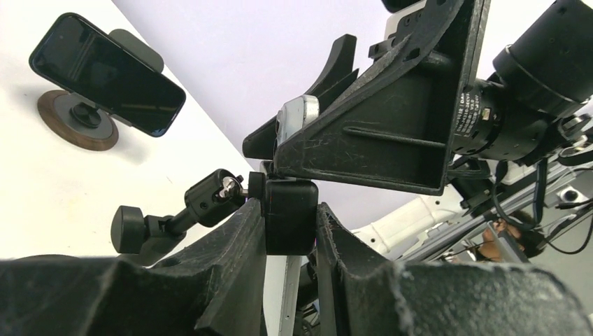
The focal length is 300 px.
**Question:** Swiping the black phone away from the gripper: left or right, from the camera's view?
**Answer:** Left

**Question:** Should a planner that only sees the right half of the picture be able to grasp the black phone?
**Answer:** No

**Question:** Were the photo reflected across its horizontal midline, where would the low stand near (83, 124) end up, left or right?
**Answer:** Left

